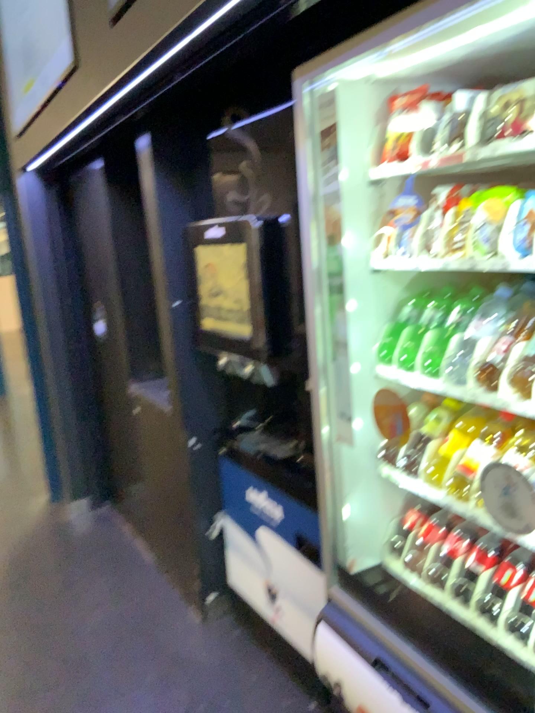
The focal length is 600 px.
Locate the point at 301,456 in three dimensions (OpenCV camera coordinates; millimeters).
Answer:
(94, 295, 1634)

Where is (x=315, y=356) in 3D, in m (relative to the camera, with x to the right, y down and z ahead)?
(0.12, 0.02, 1.45)

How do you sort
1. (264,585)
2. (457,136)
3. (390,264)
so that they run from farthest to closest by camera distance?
(264,585) → (390,264) → (457,136)

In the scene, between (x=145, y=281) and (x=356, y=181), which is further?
(x=145, y=281)

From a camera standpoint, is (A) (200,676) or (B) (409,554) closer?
(B) (409,554)

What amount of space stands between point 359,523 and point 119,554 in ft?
5.65

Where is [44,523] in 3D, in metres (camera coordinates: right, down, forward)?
(-1.23, 0.97, 3.32)

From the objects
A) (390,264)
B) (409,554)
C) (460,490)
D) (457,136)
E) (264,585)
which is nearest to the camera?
(457,136)

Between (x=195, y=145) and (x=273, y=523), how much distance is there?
126 cm

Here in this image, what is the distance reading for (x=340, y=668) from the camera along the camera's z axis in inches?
55.4

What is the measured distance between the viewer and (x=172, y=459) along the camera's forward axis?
2.19m

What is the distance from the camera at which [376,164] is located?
1.39 m

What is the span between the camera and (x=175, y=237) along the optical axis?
2.06 meters

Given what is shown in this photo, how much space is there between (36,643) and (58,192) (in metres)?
2.07

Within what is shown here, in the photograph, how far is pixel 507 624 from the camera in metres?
1.30

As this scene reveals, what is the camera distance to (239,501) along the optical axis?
204cm

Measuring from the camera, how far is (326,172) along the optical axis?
146 cm

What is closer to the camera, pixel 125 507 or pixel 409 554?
pixel 409 554

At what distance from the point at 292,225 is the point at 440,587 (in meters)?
0.96

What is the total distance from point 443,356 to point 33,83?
1774mm

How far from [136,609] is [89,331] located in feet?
4.25

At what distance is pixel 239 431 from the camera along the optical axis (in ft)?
7.21

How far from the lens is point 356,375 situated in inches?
61.0
